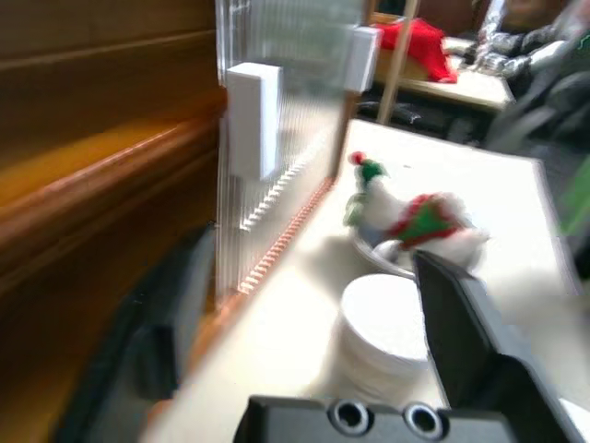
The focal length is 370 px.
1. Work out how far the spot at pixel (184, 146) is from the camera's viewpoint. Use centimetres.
Approximately 16.2 centimetres
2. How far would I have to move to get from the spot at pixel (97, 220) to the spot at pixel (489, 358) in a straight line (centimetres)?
Approximately 13.4 centimetres
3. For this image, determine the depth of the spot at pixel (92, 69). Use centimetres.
Approximately 13.4 centimetres
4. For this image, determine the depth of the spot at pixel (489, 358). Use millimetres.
Approximately 71 millimetres
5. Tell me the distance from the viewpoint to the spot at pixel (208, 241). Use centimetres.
Approximately 10.5 centimetres
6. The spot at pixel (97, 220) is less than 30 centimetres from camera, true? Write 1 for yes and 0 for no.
1
